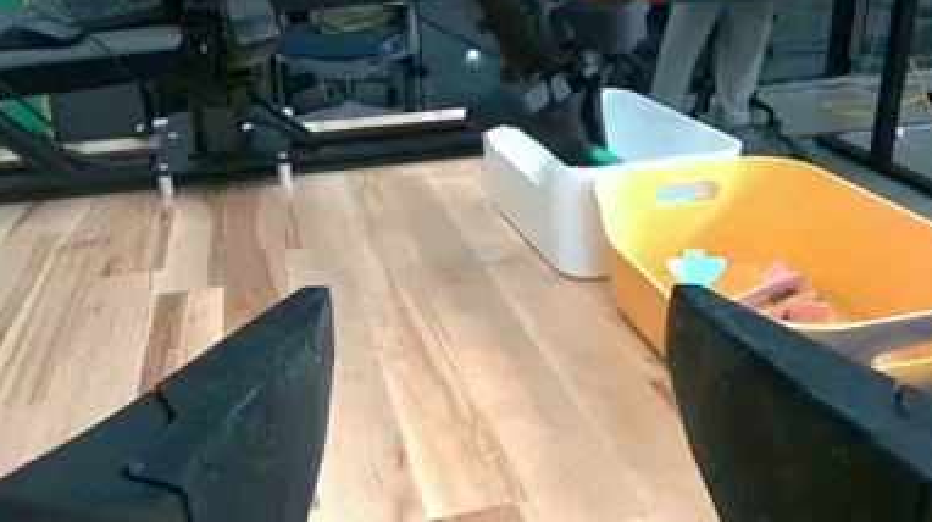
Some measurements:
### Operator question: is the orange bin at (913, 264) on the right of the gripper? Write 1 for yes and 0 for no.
1

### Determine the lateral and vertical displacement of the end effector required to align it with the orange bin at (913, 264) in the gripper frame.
The gripper should go 9.3 in right and 5.1 in down.

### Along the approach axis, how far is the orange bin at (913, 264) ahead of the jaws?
About 10.7 in, forward only.

